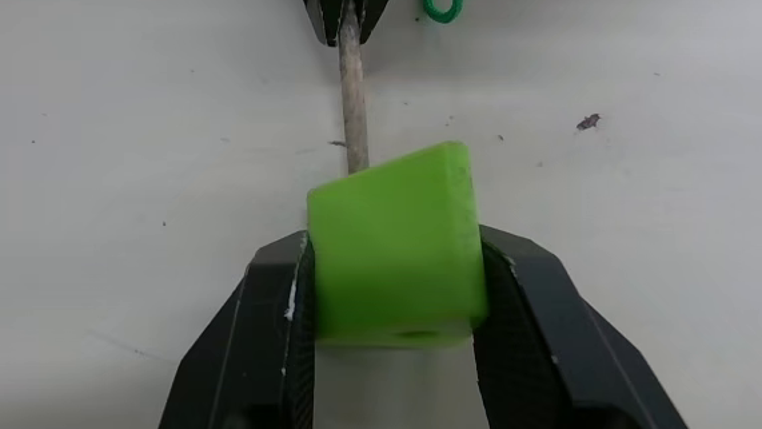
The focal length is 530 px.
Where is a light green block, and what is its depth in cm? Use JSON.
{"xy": [393, 229], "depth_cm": 8.3}
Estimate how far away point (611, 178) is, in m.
0.120
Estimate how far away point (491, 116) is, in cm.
12.0
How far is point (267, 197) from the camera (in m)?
0.107
